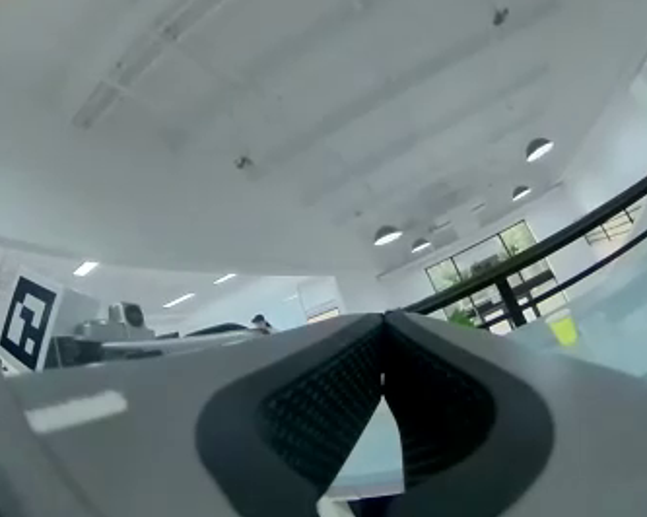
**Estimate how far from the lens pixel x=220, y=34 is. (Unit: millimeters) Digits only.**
2177

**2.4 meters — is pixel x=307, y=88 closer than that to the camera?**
No.

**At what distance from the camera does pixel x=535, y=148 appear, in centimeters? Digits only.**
375.7

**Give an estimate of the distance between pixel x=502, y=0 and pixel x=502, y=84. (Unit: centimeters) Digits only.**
180.7

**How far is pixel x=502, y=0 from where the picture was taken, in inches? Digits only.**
86.3

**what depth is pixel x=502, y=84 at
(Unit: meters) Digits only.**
3.745

